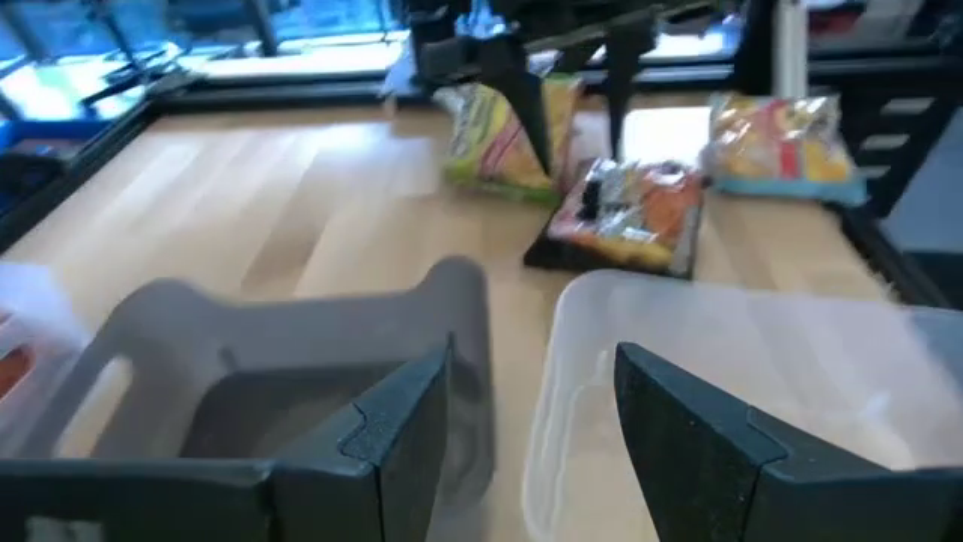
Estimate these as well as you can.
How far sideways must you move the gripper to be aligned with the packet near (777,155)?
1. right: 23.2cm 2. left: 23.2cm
1
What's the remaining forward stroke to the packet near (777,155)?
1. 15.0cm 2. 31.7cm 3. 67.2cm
2
